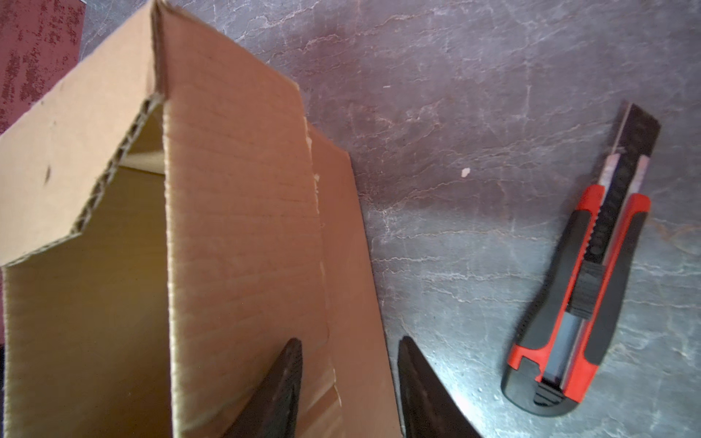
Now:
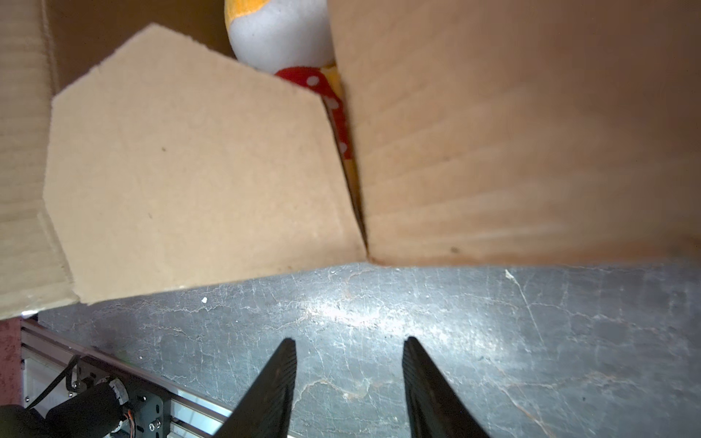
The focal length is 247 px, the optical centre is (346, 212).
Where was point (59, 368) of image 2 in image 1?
out of view
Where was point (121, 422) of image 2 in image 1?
out of view
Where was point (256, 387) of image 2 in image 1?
on the gripper
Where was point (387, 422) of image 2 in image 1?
out of view
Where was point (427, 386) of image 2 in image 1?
on the gripper
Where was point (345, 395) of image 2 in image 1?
out of view
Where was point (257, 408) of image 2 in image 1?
on the gripper
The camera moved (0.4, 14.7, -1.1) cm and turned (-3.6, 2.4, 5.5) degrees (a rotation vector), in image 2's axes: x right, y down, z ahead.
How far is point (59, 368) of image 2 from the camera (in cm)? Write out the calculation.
In image 1: out of view, so can't triangulate
Depth by eye ≈ 41.7 cm
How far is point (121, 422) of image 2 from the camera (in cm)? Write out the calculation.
In image 1: out of view, so can't triangulate
Depth by eye ≈ 31.6 cm
